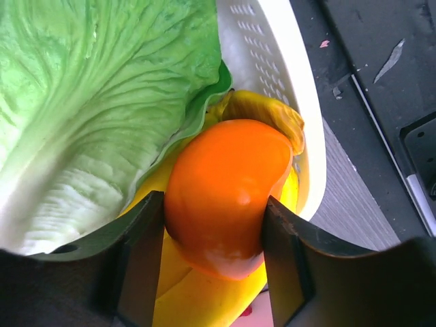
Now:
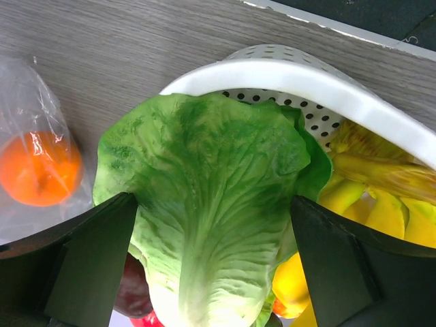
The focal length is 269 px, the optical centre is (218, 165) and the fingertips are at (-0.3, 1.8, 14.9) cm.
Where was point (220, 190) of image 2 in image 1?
[129, 51]
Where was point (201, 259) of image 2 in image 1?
[70, 124]
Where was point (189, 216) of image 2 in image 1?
[73, 64]
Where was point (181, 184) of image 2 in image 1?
[80, 16]
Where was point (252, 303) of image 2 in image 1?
[101, 216]
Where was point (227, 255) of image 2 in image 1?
[101, 137]
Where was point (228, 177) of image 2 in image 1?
[146, 40]
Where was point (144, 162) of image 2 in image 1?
out of view
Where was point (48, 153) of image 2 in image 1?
out of view
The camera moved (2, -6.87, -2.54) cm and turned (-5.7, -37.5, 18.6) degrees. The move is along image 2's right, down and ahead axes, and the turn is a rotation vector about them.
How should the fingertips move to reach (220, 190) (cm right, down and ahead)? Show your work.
Same point in image 1: (129, 51)
Lens distortion: small
Corrected for the turn = (129, 51) rotated by (5.7, 37.5, -18.6) degrees = (271, 29)
Parallax in y = 29 - 190 = -161 px
Pixels from centre = 29 - 165 = -136 px
Depth = (focal length * move down - pixels from centre * move ahead) / parallax = (269 * (-6.87) - (-136) * (-2.54)) / (-161) = (-1848.03 - 345.44) / (-161) = -2193.47 / (-161) = 13.6 cm
Right of the camera = (x - centre x) * depth / focal length = (220 - 218) * 13.6 / 269 = 0.1 cm
Down from the camera = (y - centre y) * depth / focal length = (190 - 165) * 13.6 / 269 = 1.3 cm
Offset = (right, down, depth) - fingertips = (0.1, 1.3, 13.6) - (-0.3, 1.8, 14.9) = (0.4, -0.5, -1.3) cm
Between the fingers? maybe
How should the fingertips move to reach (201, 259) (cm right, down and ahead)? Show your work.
Same point in image 1: (70, 124)
Lens distortion: small
Corrected for the turn = (70, 124) rotated by (5.7, 37.5, -18.6) degrees = (247, 120)
Parallax in y = 120 - 259 = -139 px
Pixels from centre = 120 - 165 = -45 px
Depth = (focal length * move down - pixels from centre * move ahead) / parallax = (269 * (-6.87) - (-45) * (-2.54)) / (-139) = (-1848.03 - 114.3) / (-139) = -1962.33 / (-139) = 14.1 cm
Right of the camera = (x - centre x) * depth / focal length = (201 - 218) * 14.1 / 269 = -0.9 cm
Down from the camera = (y - centre y) * depth / focal length = (259 - 165) * 14.1 / 269 = 4.9 cm
Offset = (right, down, depth) - fingertips = (-0.9, 4.9, 14.1) - (-0.3, 1.8, 14.9) = (-0.6, 3.1, -0.8) cm
Between the fingers? maybe
